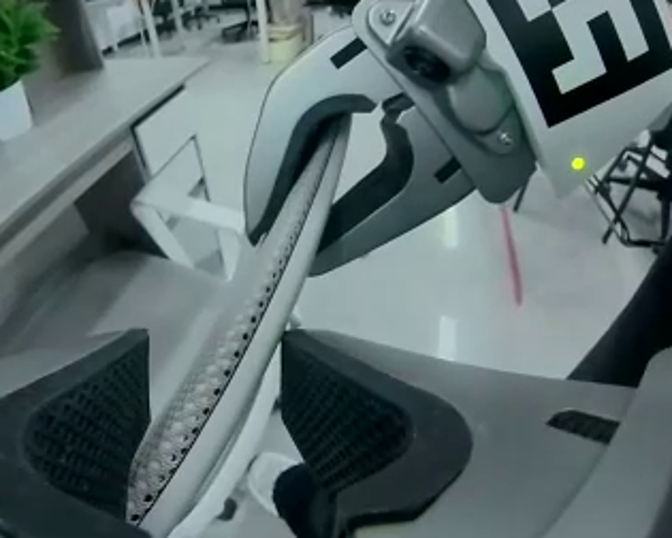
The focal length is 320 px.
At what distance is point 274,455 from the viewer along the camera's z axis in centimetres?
78.6

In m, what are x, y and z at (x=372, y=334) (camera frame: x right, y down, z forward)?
(0.111, 0.195, 1.049)

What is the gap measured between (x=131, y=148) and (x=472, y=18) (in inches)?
24.11

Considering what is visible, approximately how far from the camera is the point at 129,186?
58.6 cm

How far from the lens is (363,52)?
115 mm

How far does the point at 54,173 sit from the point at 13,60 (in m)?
0.255

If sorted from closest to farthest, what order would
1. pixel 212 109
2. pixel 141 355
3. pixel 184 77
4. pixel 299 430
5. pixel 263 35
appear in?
1. pixel 141 355
2. pixel 299 430
3. pixel 184 77
4. pixel 212 109
5. pixel 263 35

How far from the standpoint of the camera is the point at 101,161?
0.426m

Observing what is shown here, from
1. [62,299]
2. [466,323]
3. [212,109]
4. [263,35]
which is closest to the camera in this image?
[62,299]

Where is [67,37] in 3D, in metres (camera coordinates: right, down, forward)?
(-0.663, -0.588, 0.482)

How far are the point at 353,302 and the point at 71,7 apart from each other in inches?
47.39

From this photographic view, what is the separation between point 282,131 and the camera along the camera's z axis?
13.3 cm

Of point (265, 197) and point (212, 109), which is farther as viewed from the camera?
point (212, 109)

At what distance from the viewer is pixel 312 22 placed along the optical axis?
2.527 m

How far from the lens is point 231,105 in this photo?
1.881 metres

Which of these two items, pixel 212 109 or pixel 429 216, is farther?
pixel 212 109

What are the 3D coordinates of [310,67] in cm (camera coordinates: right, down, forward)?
(-0.6, -8.2, 11.8)

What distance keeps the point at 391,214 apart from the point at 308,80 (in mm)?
72

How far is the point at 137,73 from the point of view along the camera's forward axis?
549mm

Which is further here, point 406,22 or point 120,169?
point 120,169

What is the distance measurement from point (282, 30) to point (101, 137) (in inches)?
100.01

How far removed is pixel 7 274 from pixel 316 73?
94.4 cm

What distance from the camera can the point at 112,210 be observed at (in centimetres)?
67.4
